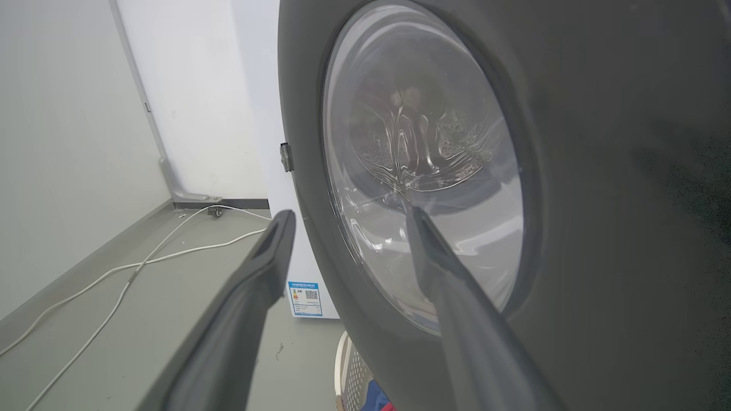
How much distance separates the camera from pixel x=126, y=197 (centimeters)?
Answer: 98.9cm.
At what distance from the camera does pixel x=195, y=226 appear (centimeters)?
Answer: 114.0cm.
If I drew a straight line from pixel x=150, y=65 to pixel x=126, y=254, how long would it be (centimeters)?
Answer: 69.6cm.
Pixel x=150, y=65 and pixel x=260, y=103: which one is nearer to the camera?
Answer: Pixel x=260, y=103.
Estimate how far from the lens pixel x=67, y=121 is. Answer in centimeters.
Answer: 77.5cm.
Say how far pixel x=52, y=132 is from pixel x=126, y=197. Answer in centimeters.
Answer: 31.3cm.
